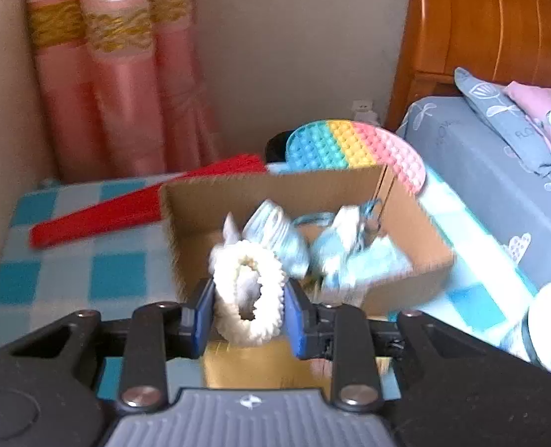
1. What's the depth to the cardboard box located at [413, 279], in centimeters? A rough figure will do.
28 cm
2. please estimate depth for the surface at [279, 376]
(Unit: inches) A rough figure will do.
8 in
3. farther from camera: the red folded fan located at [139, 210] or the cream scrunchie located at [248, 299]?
the red folded fan
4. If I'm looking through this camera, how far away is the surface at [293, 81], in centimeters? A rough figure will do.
111 cm
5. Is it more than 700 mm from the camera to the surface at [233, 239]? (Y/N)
N
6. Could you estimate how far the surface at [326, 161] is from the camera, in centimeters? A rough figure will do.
47 cm
